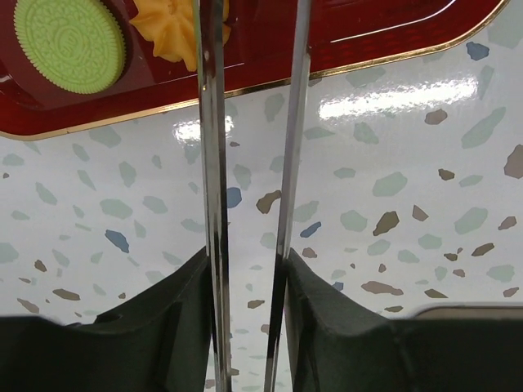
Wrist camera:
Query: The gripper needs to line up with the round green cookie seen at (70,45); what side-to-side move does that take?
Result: 7.6 cm left
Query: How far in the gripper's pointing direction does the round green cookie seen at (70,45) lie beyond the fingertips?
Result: approximately 6.0 cm
